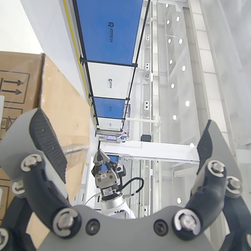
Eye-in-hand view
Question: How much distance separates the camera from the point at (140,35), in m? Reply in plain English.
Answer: Maybe 2.50 m.

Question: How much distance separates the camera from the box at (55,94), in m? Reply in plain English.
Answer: Maybe 0.21 m.

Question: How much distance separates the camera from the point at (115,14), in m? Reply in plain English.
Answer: Maybe 2.15 m.

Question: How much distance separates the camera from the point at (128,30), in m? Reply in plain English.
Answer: Maybe 2.38 m.

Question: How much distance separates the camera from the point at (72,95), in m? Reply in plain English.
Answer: Maybe 0.29 m.

